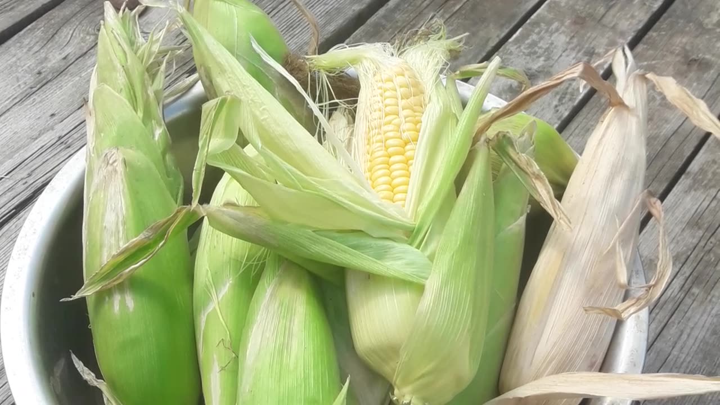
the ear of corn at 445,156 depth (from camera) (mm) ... 539
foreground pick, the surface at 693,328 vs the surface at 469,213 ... surface at 469,213
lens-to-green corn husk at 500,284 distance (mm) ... 541
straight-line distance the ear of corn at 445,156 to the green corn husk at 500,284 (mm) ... 86
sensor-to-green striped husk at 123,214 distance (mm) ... 519
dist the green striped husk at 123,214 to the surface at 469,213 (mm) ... 202
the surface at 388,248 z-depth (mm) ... 508
